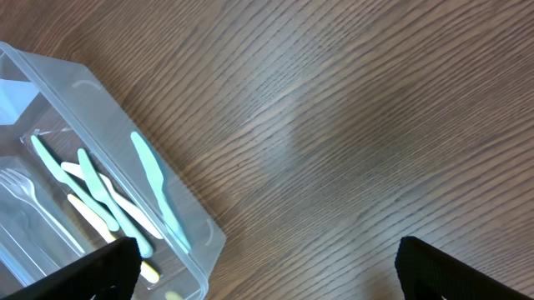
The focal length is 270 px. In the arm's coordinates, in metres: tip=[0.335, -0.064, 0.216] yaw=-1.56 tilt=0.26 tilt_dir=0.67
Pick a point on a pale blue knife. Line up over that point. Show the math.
Pale blue knife: at (154, 175)
Where the gripper would land: (297, 137)
Offset right in the picture ≈ -0.178 m
Offset up in the picture ≈ -0.052 m
Picture right, in the arm's axes = (cos(yaw), sin(yaw)) = (cos(-1.56), sin(-1.56)) = (0.011, -1.000)
Picture up, in the arm's axes = (-sin(yaw), cos(yaw)) = (1.000, 0.011)
Move = offset right × picture right + offset up × picture up = -0.178 × (0.011, -1.000) + (-0.052) × (1.000, 0.011) = (-0.054, 0.177) m
Goal = tip + move = (0.335, -0.064) + (-0.054, 0.177) = (0.281, 0.113) m
Distance to move = √((-0.054)² + 0.177²) = 0.185 m
Lined up before moving (within 0.02 m)? 0.185 ≥ 0.02, so no
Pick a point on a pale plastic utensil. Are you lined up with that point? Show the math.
Pale plastic utensil: at (73, 167)
Where the gripper would land: (297, 137)
Offset right in the picture ≈ -0.307 m
Offset up in the picture ≈ -0.052 m
Picture right, in the arm's axes = (cos(yaw), sin(yaw)) = (cos(-1.56), sin(-1.56)) = (0.011, -1.000)
Picture up, in the arm's axes = (-sin(yaw), cos(yaw)) = (1.000, 0.011)
Move = offset right × picture right + offset up × picture up = -0.307 × (0.011, -1.000) + (-0.052) × (1.000, 0.011) = (-0.055, 0.306) m
Goal = tip + move = (0.335, -0.064) + (-0.055, 0.306) = (0.280, 0.242) m
Distance to move = √((-0.055)² + 0.306²) = 0.311 m
Lined up (within 0.02 m)? 0.311 ≥ 0.02, so no
